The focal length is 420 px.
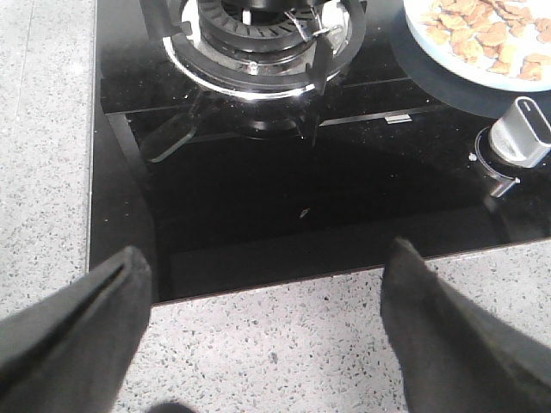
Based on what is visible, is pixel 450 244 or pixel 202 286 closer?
pixel 202 286

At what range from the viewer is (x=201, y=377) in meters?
0.245

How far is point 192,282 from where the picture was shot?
0.270 m

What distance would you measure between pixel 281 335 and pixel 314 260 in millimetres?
53

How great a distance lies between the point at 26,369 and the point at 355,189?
10.46 inches

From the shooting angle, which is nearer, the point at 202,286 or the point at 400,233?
the point at 202,286

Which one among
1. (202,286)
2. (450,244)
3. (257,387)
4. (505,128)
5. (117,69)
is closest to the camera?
(257,387)

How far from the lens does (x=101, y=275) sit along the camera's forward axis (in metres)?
0.091

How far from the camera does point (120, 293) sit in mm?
91

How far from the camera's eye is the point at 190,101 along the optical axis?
0.347 meters

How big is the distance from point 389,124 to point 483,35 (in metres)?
0.137

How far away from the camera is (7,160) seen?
1.032 ft

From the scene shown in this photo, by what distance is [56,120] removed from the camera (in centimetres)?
33.5

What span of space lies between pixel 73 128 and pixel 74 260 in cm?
11.1

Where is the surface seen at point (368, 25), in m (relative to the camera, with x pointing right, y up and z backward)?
(0.088, 0.154, -0.404)

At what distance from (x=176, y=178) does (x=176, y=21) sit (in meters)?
0.139

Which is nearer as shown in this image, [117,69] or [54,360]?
[54,360]

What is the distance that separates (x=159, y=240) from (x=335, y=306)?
0.405 feet

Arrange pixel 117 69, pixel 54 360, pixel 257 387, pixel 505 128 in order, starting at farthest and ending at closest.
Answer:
pixel 117 69 > pixel 505 128 > pixel 257 387 > pixel 54 360

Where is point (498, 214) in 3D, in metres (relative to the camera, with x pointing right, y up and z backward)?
(0.159, -0.019, -0.304)

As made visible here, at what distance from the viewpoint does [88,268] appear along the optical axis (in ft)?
0.899

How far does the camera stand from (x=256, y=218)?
0.295 meters

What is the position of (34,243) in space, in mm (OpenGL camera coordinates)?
(-161, -37, -282)
